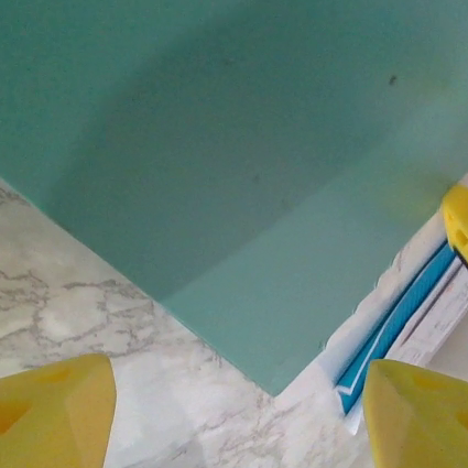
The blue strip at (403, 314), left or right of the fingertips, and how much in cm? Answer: 13.1 centimetres right
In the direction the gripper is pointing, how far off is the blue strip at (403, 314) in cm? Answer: 21.1 centimetres
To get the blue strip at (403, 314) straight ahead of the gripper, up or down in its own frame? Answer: down
